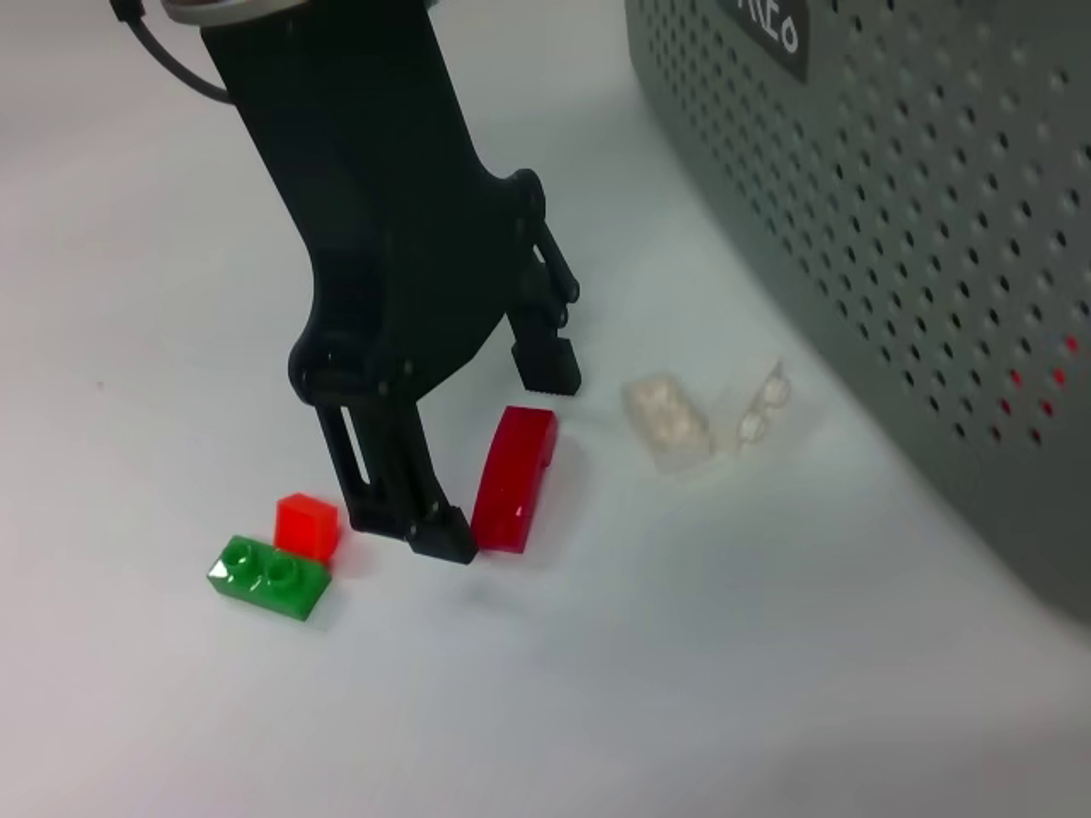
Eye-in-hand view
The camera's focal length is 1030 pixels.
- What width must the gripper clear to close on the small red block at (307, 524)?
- 20 mm
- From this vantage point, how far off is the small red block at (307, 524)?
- 305 mm
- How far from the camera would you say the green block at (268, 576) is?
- 297 mm
